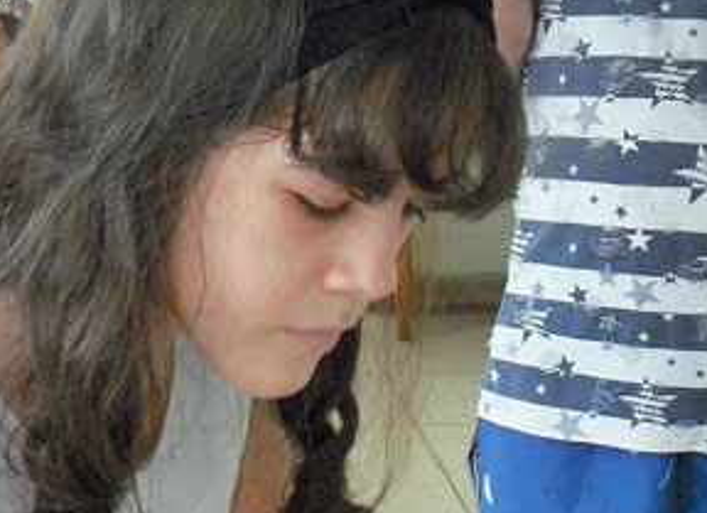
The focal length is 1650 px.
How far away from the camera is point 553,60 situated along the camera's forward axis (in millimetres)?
1446

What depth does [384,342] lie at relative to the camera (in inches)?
48.5

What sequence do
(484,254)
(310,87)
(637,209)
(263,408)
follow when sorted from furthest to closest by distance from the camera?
(484,254), (637,209), (263,408), (310,87)

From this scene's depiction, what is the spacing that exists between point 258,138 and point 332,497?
1.13ft

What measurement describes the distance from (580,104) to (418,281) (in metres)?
0.21

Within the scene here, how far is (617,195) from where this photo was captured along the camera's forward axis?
1.41 metres

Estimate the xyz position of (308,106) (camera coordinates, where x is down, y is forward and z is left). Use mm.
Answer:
(-78, 871, 24)

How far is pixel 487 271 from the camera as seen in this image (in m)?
5.63

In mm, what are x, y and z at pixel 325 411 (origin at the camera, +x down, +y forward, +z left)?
(109, 1153, 20)

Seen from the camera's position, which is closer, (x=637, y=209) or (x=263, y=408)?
(x=263, y=408)

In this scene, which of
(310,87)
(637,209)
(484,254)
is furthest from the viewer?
(484,254)

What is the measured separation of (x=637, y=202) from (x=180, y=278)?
1.86 ft

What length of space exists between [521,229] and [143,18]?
65cm

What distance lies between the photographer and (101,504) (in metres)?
0.97

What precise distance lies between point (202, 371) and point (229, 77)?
30cm

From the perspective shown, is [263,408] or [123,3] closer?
[123,3]

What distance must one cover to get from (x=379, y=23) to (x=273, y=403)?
1.19 ft

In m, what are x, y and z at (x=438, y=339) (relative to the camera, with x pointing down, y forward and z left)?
(0.27, 5.29, -0.27)

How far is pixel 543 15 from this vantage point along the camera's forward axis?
1468mm

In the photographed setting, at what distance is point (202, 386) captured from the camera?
1116 mm

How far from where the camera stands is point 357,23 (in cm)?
87

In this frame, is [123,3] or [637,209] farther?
[637,209]

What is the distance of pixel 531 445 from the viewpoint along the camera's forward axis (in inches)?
56.7
